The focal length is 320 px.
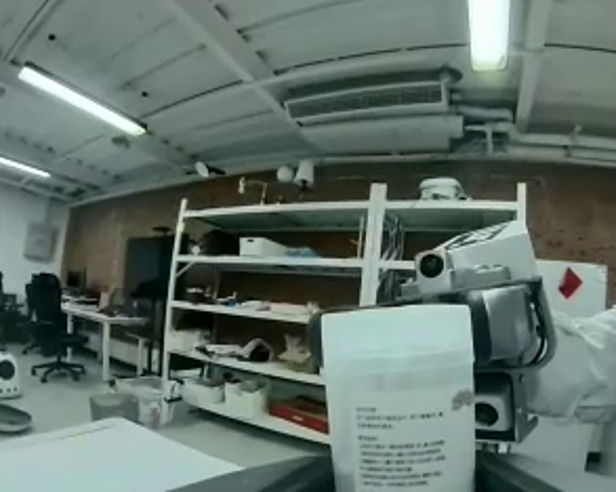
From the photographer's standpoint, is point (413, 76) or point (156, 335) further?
point (156, 335)

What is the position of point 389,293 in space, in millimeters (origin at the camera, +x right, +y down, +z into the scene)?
(738, 427, 2843)

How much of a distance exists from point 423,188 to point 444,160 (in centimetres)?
96.6

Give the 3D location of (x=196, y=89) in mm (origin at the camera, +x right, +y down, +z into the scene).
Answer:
(-1203, -1630, 3357)

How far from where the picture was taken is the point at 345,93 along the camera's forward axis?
2.675 m

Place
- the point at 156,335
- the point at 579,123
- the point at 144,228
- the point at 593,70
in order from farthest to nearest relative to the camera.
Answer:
the point at 144,228 > the point at 156,335 > the point at 579,123 > the point at 593,70

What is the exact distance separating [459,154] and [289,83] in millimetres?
1802

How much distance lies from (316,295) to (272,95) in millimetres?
1992

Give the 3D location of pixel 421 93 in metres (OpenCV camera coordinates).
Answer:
(0.863, -1.283, 2.450)

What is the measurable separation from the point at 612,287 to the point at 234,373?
398.0 cm

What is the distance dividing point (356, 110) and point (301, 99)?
0.510 meters

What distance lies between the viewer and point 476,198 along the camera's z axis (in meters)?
2.874

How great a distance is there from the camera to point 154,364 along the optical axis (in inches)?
162.28

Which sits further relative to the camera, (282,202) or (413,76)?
(282,202)

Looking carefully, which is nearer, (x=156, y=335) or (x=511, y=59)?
(x=511, y=59)

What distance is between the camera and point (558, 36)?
5.579 feet

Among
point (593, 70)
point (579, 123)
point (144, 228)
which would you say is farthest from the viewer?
point (144, 228)

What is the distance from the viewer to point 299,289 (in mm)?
3477

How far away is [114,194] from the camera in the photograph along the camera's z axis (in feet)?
19.846

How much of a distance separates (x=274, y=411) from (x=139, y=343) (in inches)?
106.57

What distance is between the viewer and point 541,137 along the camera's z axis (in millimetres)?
2402

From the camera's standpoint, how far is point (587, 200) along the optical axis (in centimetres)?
232.0

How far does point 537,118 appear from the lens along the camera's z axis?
2.619 metres
